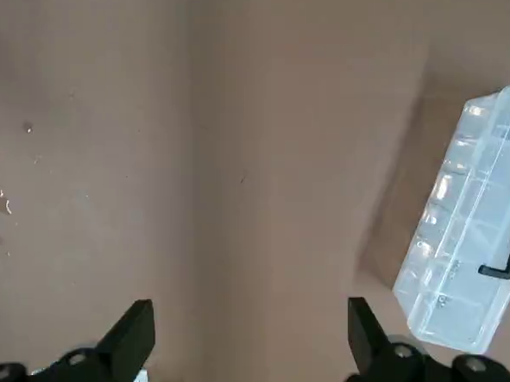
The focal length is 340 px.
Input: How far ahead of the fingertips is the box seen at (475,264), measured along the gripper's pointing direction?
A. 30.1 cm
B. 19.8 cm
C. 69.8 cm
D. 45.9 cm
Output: A
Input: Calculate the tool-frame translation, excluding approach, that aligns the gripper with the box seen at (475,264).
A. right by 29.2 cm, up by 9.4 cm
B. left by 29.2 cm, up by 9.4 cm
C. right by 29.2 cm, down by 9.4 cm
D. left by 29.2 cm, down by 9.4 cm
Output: C
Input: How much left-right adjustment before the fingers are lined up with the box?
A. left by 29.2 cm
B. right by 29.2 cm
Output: B
